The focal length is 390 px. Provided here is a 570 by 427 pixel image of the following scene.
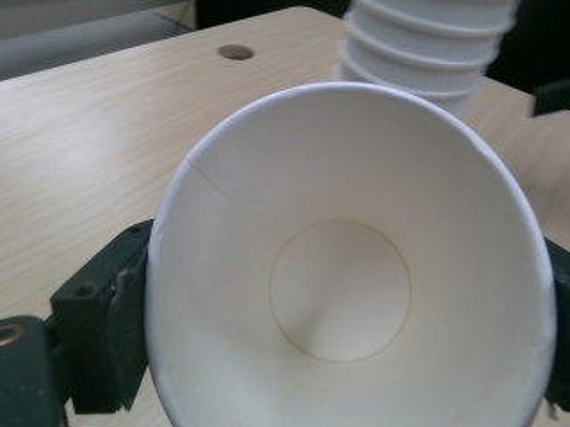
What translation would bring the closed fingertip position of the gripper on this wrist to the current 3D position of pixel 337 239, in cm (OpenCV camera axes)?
(0.4, 0.0, -1.0)

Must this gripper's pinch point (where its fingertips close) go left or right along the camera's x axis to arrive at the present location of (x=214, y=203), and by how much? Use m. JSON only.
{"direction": "left", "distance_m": 0.026}

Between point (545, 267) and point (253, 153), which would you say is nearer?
point (545, 267)

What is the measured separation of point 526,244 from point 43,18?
1.731 metres

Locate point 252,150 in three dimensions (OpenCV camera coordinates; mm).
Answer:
(-7, -14, 85)

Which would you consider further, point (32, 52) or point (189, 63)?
point (32, 52)

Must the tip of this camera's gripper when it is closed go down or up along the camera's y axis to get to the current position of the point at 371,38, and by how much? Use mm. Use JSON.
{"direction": "up", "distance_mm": 91}

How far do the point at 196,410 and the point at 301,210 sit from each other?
0.167 feet

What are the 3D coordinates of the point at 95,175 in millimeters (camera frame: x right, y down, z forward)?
(-153, -31, 309)

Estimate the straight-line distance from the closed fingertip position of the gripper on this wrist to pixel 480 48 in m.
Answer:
0.129

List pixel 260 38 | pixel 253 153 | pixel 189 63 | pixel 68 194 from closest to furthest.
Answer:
pixel 253 153 → pixel 68 194 → pixel 189 63 → pixel 260 38

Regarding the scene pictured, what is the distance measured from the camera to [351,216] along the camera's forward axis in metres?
0.101

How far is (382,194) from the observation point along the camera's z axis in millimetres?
95

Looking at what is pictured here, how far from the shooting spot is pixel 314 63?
51.8 centimetres

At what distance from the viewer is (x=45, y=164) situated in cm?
31.0

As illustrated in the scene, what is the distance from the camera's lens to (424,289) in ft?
0.311

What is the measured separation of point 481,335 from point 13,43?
6.337ft

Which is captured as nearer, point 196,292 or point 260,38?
point 196,292

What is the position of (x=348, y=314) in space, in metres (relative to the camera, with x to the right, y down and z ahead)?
(0.017, 0.026, 0.101)

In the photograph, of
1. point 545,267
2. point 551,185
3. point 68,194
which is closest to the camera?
point 545,267

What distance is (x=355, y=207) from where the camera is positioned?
9.9cm

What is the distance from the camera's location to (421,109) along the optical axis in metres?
0.076

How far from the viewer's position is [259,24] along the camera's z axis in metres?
0.598

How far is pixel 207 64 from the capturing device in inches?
18.74

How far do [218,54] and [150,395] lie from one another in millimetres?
429

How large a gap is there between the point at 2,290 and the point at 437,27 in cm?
27.5
